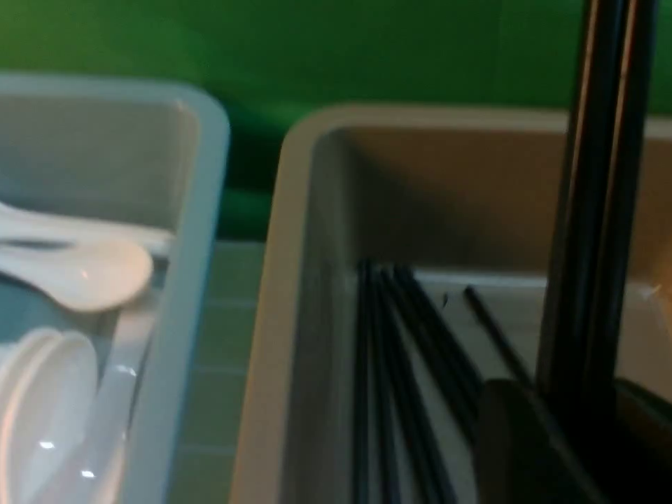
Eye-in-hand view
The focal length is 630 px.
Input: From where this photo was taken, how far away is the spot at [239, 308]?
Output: 334 mm
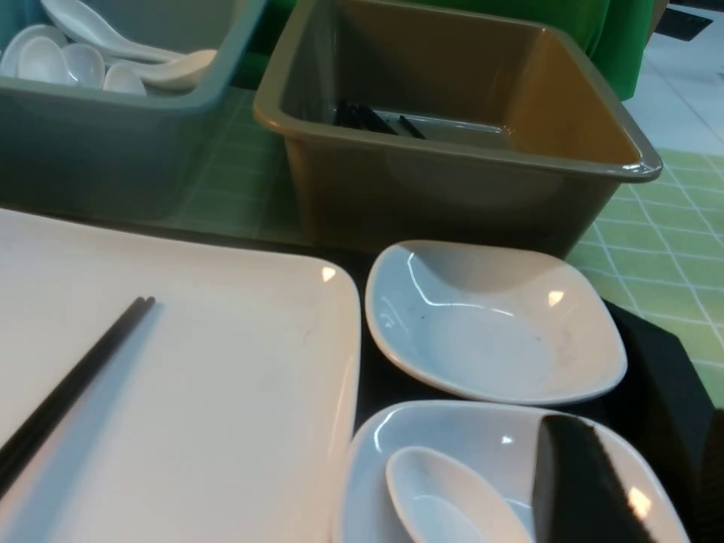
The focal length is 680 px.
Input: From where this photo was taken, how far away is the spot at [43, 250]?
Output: 375 mm
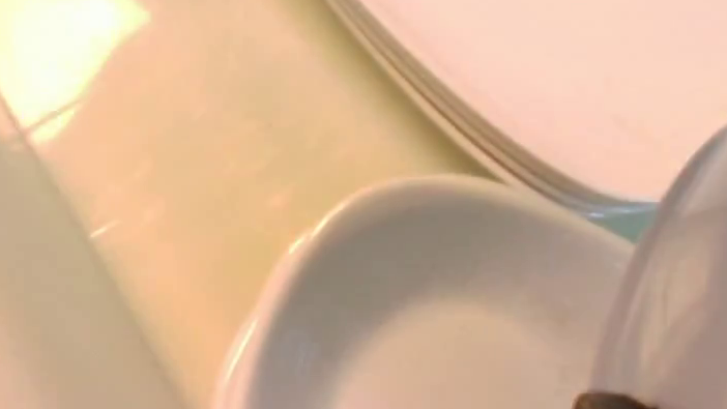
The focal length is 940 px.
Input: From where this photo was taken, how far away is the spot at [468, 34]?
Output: 320 mm
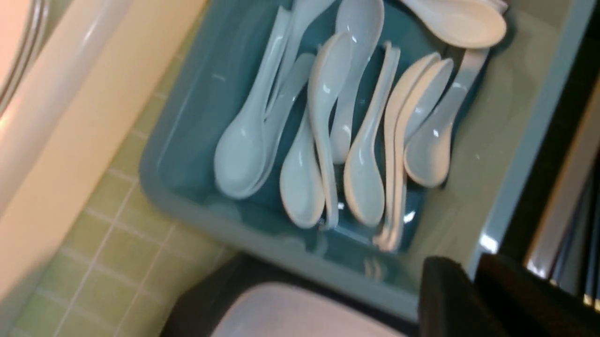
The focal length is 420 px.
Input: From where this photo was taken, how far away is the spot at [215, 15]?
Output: 266 mm
